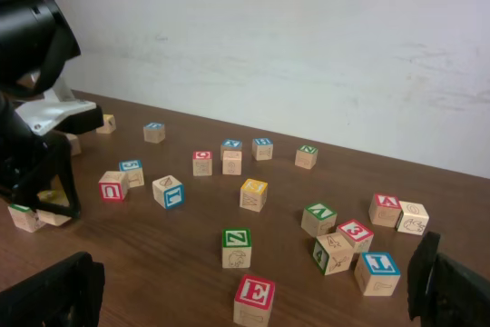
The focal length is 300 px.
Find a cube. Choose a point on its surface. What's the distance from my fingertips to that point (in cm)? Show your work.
Where the fingertips would meet: pixel (240, 270), depth ≈ 9.5 cm
Cube: pixel (377, 275), depth ≈ 28.3 cm
Ahead = object depth - fingertip depth = 28.3 - 9.5 = 18.8 cm
Right of the fingertips ≈ 13.2 cm
Down from the fingertips ≈ 7.5 cm
Total distance = √(ahead² + right² + down²) = √(18.8² + 13.2² + 7.5²) = 24.2 cm
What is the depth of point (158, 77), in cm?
74.2
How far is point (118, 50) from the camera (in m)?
0.76
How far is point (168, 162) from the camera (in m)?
0.52
